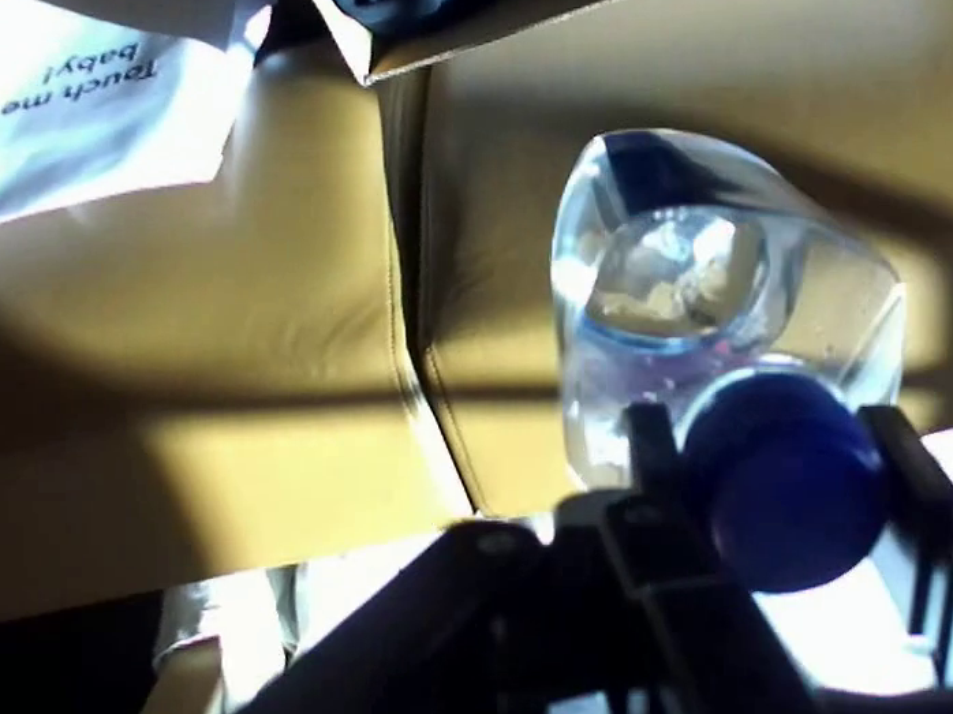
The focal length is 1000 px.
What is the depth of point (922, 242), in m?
0.535
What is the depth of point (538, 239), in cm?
58.9
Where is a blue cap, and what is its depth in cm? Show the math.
Pixel: (781, 460)
Opposite edges: (722, 388), (844, 571)
Apparent size = √((844 − 722)² + (571 − 388)²) = 220 px
True size ≈ 3.3 cm
Depth = focal length × true size / apparent size = 1000 × 3.3 / 220 = 15.0 cm
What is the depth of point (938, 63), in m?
0.584
